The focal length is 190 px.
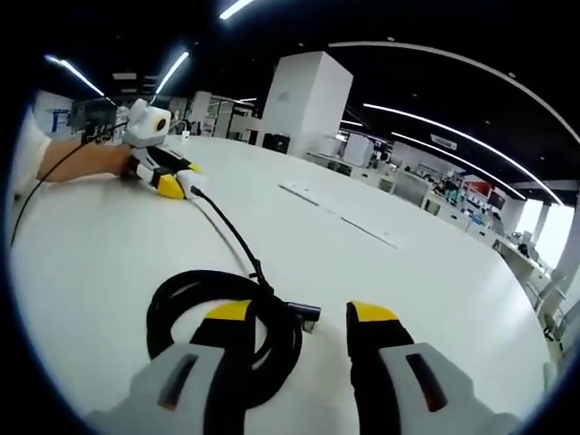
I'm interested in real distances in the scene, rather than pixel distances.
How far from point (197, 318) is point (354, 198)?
49.8 centimetres

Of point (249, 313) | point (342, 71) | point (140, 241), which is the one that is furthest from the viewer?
point (342, 71)

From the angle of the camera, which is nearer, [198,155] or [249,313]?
[249,313]

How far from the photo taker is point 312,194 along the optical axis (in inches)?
17.20

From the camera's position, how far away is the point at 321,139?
273.5 cm

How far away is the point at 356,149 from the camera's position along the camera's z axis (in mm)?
2352

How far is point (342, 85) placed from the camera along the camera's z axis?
2872 mm

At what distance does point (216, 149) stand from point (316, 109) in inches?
100.18

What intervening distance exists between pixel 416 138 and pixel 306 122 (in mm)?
4102

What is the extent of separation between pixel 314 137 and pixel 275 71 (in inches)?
76.48

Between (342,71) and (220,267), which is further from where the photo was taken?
(342,71)

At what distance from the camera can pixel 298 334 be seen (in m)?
0.104

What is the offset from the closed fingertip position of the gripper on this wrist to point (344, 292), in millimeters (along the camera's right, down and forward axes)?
(29, 11, 37)

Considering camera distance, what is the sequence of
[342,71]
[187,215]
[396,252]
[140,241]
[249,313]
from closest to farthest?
[249,313] < [140,241] < [187,215] < [396,252] < [342,71]

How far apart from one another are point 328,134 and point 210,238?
3.473m

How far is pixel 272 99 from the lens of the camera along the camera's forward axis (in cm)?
301.7

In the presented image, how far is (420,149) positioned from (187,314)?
6.553m

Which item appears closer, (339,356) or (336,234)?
(339,356)

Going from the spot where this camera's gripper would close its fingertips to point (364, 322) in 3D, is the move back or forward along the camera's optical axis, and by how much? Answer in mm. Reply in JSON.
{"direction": "back", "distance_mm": 45}

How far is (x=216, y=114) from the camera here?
203.26 inches

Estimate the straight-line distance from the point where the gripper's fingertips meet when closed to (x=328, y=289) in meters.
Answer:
0.039

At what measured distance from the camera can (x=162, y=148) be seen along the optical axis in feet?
0.857

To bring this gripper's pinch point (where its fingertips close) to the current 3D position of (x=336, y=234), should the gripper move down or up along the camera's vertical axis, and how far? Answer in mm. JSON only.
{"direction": "up", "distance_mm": 35}

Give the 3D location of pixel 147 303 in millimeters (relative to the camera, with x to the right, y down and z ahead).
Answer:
(-107, 57, 91)

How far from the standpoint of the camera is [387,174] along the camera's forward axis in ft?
10.010

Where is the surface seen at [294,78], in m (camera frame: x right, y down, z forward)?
(-0.123, -2.474, 2.656)

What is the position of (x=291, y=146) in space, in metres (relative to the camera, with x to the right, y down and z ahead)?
(-0.156, -1.185, 2.896)
